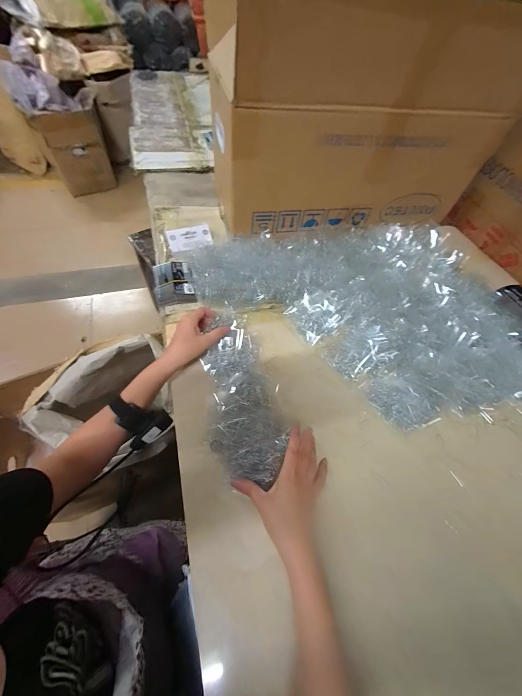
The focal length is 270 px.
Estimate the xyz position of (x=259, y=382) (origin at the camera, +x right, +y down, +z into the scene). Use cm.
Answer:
(-0.2, 5.8, 44.1)

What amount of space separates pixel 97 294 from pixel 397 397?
1479 mm

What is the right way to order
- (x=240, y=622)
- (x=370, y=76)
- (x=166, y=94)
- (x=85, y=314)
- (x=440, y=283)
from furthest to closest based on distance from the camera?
(x=85, y=314)
(x=166, y=94)
(x=440, y=283)
(x=370, y=76)
(x=240, y=622)

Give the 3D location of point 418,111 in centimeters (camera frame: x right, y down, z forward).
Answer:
(26.8, -40.3, 45.5)

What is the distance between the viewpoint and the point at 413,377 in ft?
1.517

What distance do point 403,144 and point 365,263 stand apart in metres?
0.219

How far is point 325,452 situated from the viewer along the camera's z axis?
428mm

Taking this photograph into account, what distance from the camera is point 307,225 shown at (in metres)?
0.621

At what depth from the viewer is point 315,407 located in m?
0.465

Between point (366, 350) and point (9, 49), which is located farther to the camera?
point (9, 49)

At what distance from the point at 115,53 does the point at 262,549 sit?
8.400ft

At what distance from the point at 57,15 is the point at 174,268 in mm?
2159

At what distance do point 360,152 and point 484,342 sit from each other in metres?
0.428

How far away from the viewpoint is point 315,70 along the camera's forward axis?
1.281 ft

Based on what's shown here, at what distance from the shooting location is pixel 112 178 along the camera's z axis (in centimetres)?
172.3

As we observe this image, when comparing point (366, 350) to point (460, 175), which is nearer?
point (366, 350)

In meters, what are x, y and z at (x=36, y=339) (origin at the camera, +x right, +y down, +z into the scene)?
(-1.066, -0.040, 1.263)

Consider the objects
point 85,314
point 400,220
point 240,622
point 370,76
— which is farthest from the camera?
point 85,314

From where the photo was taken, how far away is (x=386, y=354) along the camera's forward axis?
489mm

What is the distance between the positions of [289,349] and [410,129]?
45.1 cm

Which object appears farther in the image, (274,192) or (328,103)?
(274,192)

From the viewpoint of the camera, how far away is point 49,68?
151.7 centimetres

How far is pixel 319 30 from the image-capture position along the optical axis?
1.156 feet
